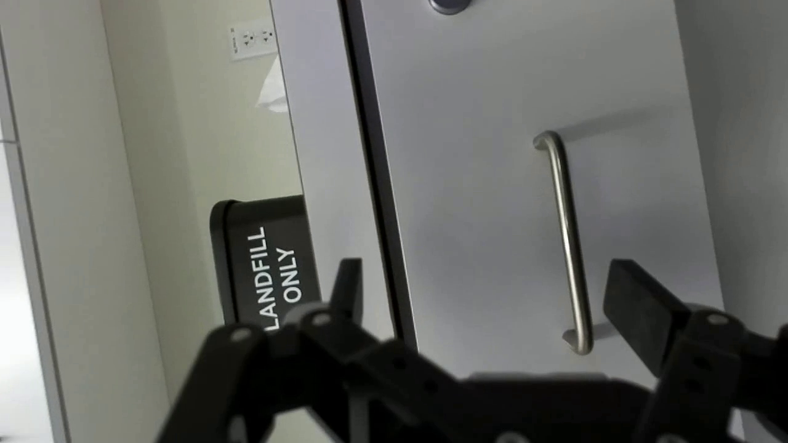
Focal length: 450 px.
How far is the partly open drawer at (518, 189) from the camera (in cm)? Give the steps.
Physical size ≈ 15.9 cm
Edge pixels: (395, 210), (699, 160)
Apparent size = √((699 - 395)² + (210 - 160)²) = 308 px
Distance from the camera = focal length · physical size / apparent size = 450 · 15.9 / 308 = 23.2 cm
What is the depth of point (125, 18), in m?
0.881
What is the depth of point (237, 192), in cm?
88.6
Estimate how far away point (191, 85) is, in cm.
88.2
